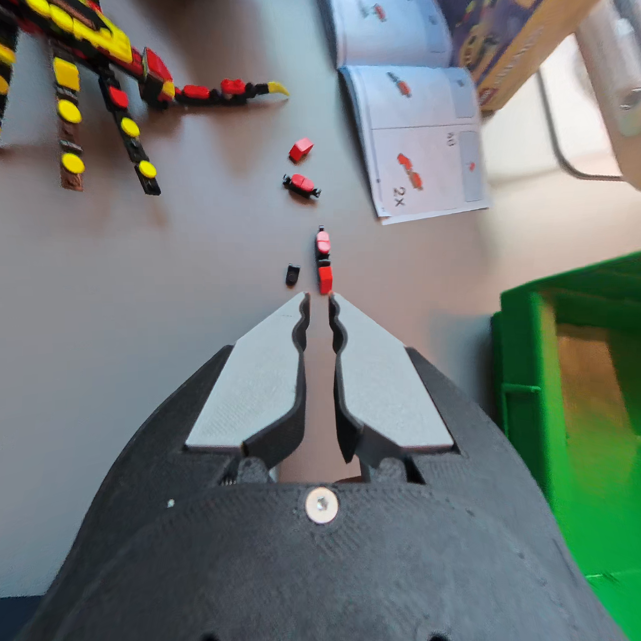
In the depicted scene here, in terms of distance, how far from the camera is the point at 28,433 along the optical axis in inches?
5.53

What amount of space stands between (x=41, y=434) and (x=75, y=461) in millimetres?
23

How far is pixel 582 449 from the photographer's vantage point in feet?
0.680

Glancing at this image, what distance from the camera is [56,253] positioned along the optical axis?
6.13 inches

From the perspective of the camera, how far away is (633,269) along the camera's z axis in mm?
134

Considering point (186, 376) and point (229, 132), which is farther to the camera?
point (229, 132)

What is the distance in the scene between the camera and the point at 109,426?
0.148 meters

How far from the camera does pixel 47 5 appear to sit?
123mm

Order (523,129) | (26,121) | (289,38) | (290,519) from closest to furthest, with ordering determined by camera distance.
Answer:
(290,519) < (26,121) < (289,38) < (523,129)

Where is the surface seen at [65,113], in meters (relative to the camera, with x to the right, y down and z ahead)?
(-0.128, -0.104, 0.135)

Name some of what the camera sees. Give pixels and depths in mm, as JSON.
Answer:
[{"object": "long red-and-black assembly", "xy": [324, 258], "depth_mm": 182}, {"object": "shorter red-and-black assembly", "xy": [301, 184], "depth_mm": 184}, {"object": "open instruction booklet", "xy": [416, 139], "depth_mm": 206}, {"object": "green bin", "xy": [572, 416], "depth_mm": 210}]

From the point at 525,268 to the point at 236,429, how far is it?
0.848ft

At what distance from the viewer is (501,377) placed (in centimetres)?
18.9

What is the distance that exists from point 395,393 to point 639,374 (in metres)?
0.294

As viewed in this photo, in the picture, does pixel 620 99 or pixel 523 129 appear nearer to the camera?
pixel 620 99

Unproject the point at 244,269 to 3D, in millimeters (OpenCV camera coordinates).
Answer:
(-50, -34, 177)

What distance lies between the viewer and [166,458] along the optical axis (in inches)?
2.40

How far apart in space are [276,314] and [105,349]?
11.4 cm
